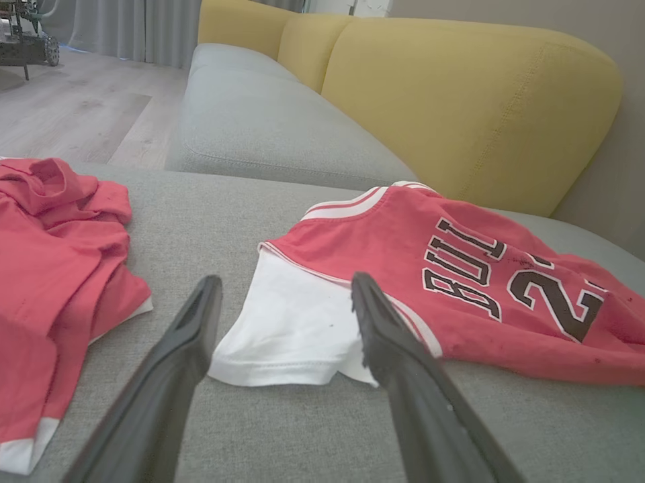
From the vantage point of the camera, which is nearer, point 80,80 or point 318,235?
point 318,235

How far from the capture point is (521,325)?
10.89 inches

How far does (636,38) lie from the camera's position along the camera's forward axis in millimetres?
741

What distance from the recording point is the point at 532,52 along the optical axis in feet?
2.142

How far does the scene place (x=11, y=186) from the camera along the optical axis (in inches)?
8.20

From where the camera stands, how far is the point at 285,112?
84.5 centimetres

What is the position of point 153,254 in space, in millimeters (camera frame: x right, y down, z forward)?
(-136, 10, 252)

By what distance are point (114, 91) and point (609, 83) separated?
7.790ft

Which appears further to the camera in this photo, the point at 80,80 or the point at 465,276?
the point at 80,80

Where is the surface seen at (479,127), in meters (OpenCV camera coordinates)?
(0.319, -0.234, 0.713)

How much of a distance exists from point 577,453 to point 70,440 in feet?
1.006

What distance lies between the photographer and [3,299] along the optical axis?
0.139 metres

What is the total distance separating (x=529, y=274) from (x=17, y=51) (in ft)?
9.723

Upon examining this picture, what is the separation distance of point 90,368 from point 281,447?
0.376 ft

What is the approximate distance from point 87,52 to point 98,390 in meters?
3.870

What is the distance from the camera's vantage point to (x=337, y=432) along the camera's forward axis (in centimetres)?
18.2

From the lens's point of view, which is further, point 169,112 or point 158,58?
point 158,58

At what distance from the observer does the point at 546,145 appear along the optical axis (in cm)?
71.9

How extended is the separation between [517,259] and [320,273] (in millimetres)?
180

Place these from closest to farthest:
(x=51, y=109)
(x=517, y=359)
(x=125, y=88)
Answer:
(x=517, y=359) → (x=51, y=109) → (x=125, y=88)

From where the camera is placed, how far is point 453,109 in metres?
0.773

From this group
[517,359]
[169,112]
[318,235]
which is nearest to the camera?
[517,359]

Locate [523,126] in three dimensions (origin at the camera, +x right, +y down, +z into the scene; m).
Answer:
(0.390, -0.224, 0.684)
